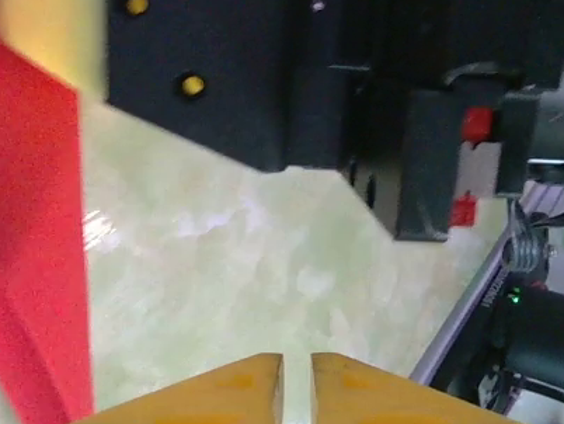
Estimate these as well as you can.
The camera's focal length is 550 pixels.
<question>From this vantage point, how far off is the point at (306, 31) (meters)? A rough figure will do. Leave out the unit.</question>
<answer>0.10</answer>
<question>What's the straight distance from the point at (289, 414) over to the point at (242, 399) (meters)? A rough figure will do. Leave out the unit.</question>
<answer>0.17</answer>
<question>camera to the point at (289, 414) distance pls
(in meters) A rough figure will do. Leave out the unit.</question>
<answer>0.23</answer>
<question>Which sits further from the lens, the point at (295, 243) or the point at (270, 365)?</question>
<answer>point at (295, 243)</answer>
<question>Find the depth of the point at (351, 97). (in meters) A rough figure will do. Leave out the unit.</question>
<answer>0.11</answer>
